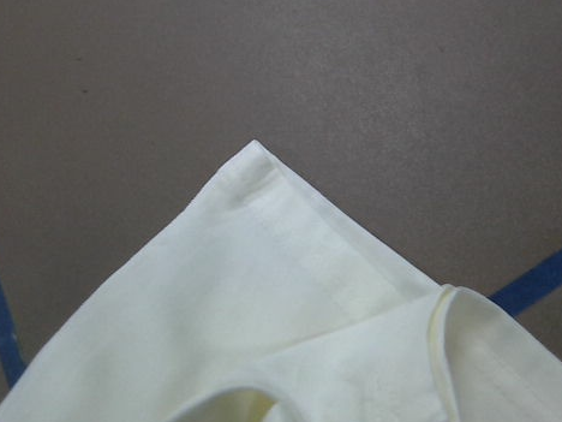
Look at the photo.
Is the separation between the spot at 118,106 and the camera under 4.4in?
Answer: No
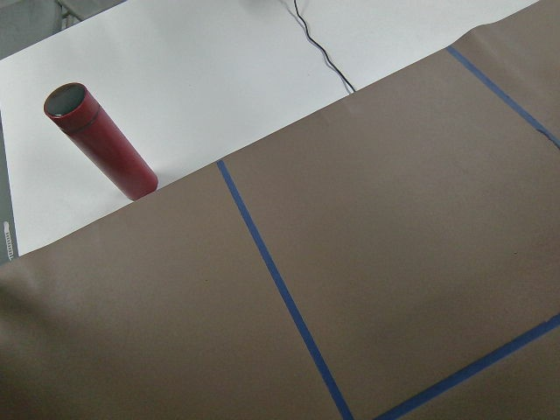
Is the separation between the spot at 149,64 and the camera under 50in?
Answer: Yes
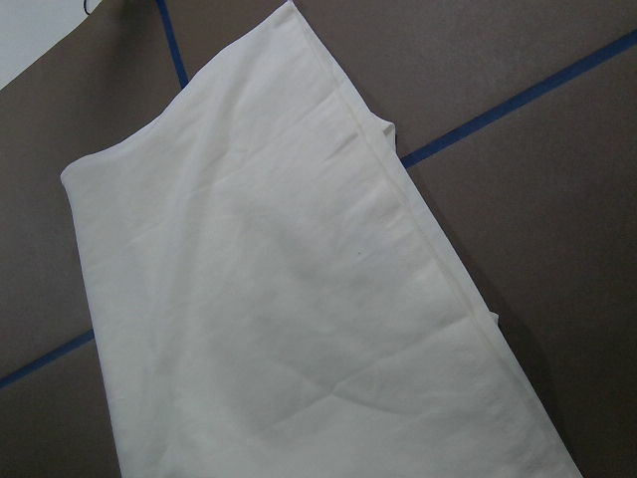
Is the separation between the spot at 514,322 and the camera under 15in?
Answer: Yes
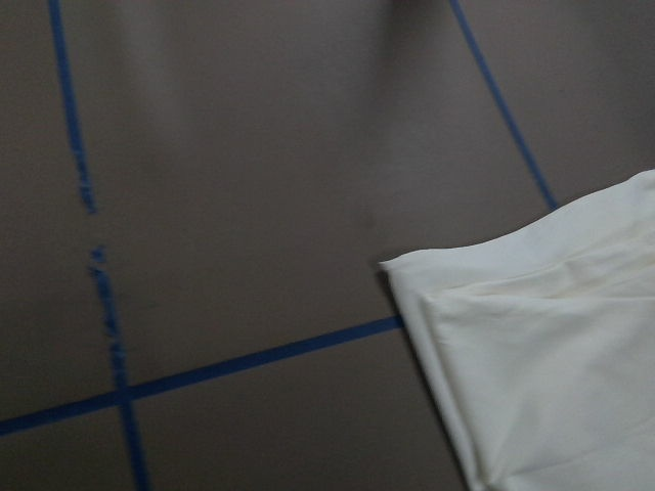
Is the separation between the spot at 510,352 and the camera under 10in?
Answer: No
